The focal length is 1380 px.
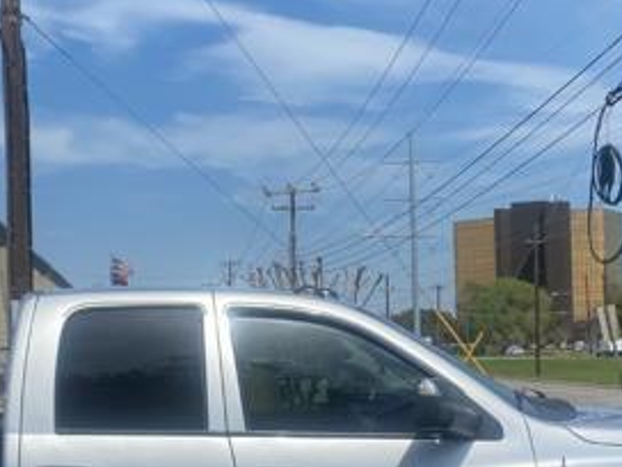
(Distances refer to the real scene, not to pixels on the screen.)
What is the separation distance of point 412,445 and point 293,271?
54.3m

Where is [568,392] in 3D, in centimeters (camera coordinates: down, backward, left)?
(541, -4759, -867)

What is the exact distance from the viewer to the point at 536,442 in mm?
5528

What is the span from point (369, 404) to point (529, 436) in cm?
64

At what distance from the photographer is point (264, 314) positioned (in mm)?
5658

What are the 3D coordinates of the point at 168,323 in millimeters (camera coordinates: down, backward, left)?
(369, -5618, 585)

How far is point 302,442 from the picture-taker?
541 cm

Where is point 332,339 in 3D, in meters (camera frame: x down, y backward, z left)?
(0.43, -5.65, -0.09)

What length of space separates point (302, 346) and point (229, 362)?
31 centimetres

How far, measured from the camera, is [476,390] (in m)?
5.64

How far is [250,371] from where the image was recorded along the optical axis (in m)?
5.54

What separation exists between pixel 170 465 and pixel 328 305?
0.96 metres

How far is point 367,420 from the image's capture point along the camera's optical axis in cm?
560

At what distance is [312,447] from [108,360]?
0.89m

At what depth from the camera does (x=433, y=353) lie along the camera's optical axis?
5.67 metres

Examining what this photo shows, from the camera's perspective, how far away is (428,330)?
66996mm

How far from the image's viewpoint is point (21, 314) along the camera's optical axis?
566cm
